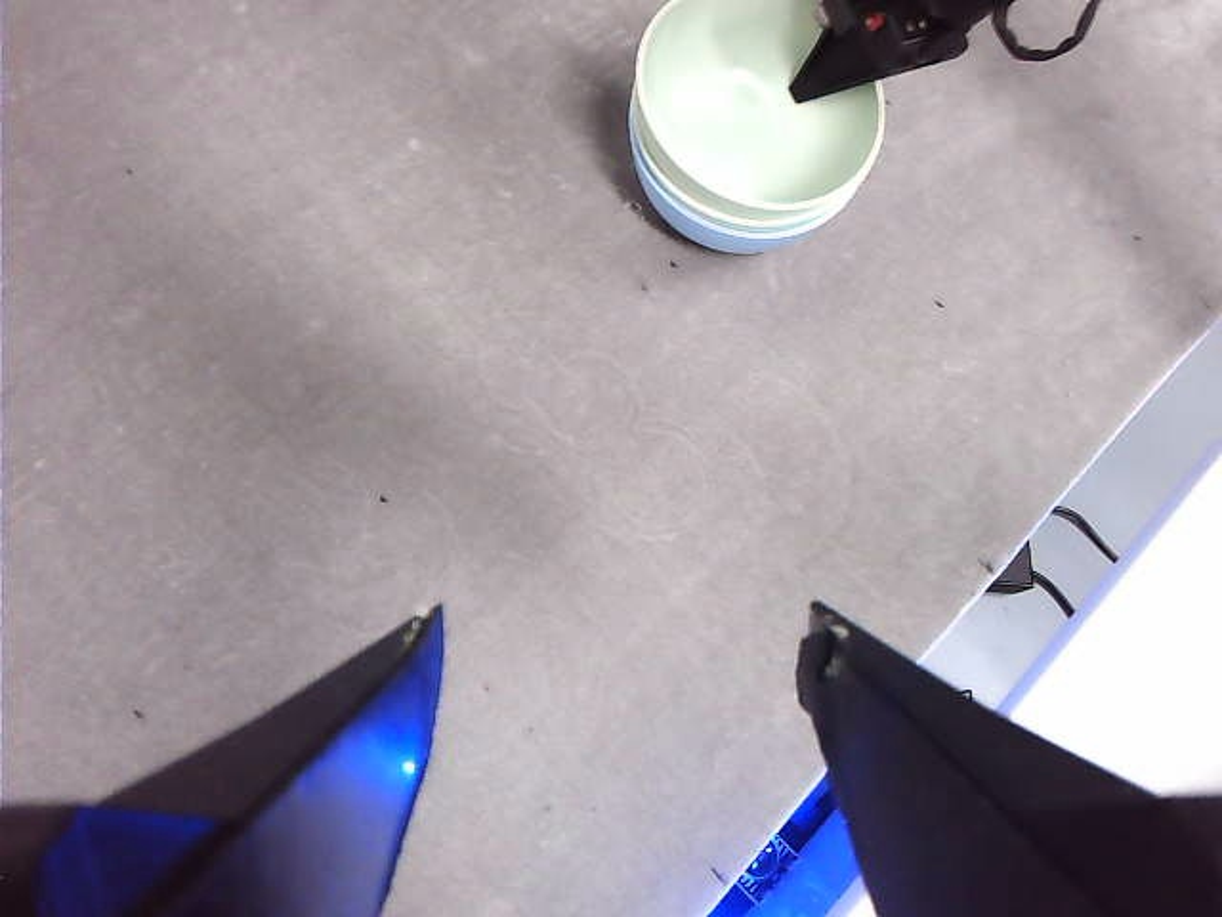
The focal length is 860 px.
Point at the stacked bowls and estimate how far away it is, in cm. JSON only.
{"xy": [737, 132], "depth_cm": 51.3}
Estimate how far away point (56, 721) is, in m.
0.397
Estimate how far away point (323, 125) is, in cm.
51.8
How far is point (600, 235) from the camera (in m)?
0.517
